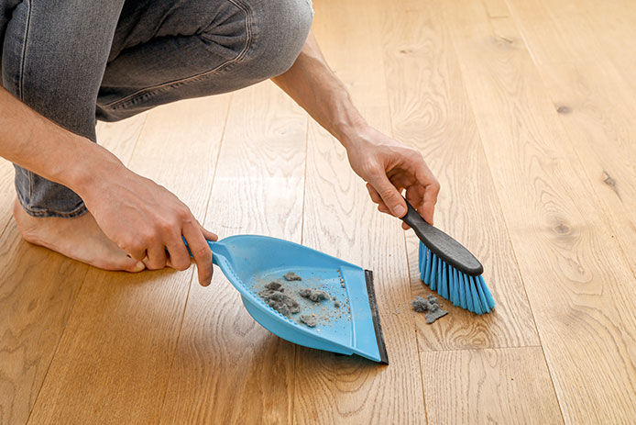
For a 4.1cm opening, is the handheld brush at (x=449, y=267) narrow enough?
No.

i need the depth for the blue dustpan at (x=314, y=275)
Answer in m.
1.407m.

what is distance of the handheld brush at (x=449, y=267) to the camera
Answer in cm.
134.3cm.

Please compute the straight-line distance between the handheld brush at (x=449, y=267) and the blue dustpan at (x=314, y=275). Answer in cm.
19.2cm.

